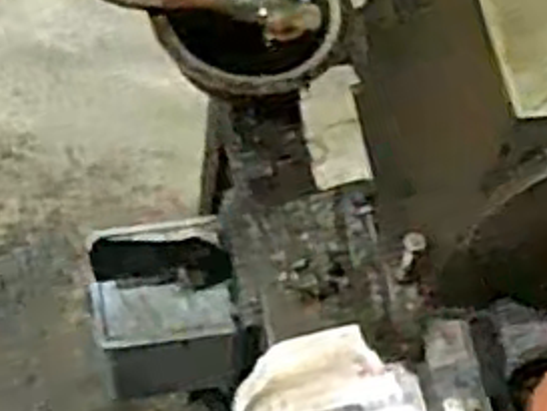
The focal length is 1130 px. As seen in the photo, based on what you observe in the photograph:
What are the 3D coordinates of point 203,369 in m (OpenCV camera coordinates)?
(-0.052, 0.123, 0.842)

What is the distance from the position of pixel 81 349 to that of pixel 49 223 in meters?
0.19

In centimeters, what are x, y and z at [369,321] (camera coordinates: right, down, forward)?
(5.0, 6.0, 59.0)

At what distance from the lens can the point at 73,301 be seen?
4.803 ft

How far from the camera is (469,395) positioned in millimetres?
561

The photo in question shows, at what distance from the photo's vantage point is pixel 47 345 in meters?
1.45

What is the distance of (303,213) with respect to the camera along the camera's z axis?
75.1 centimetres

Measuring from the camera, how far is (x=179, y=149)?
1.60m

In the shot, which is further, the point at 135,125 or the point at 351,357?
the point at 135,125

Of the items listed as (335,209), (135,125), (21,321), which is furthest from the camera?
(135,125)

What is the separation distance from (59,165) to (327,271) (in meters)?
0.93

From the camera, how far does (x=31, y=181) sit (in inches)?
61.84

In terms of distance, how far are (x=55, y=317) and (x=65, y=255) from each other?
0.09 m

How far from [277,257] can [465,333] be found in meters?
0.20

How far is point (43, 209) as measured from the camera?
154.7 centimetres

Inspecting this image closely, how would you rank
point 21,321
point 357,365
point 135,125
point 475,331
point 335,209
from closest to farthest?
point 475,331
point 357,365
point 335,209
point 21,321
point 135,125

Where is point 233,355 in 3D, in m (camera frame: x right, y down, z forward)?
(-0.030, 0.111, 0.838)

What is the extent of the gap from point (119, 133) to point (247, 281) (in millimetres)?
913

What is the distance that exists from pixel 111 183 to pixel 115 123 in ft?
0.34

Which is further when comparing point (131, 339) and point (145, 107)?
point (145, 107)

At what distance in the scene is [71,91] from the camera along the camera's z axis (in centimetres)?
166.1

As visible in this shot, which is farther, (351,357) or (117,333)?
(117,333)

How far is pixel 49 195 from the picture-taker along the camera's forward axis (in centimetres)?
156.1
